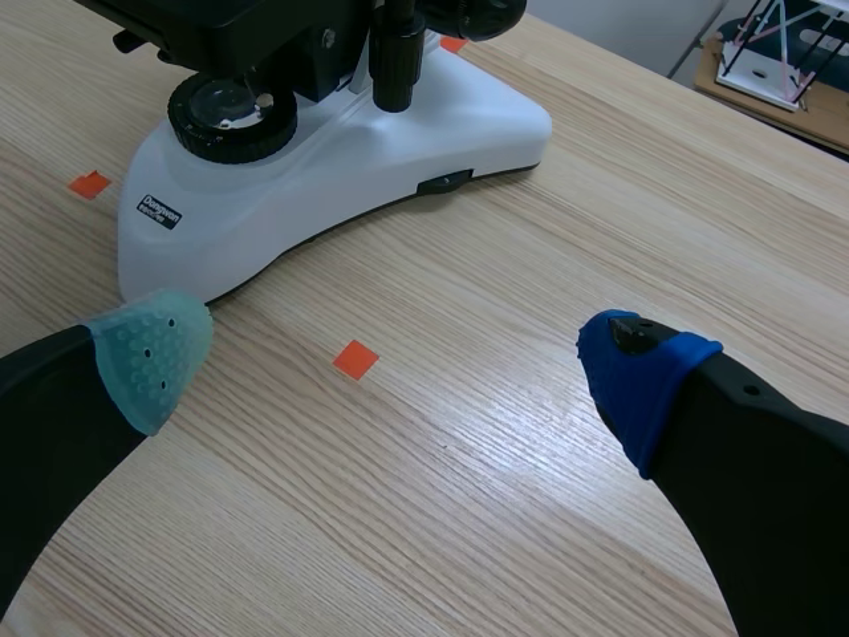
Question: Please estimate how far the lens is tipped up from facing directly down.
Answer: 29 degrees.

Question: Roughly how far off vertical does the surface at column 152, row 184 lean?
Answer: 72 degrees.

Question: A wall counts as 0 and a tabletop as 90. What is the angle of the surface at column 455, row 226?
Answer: 90 degrees.

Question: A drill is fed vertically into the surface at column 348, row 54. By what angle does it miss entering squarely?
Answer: 78 degrees.

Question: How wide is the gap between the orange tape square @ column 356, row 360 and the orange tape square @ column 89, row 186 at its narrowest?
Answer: 197 millimeters.

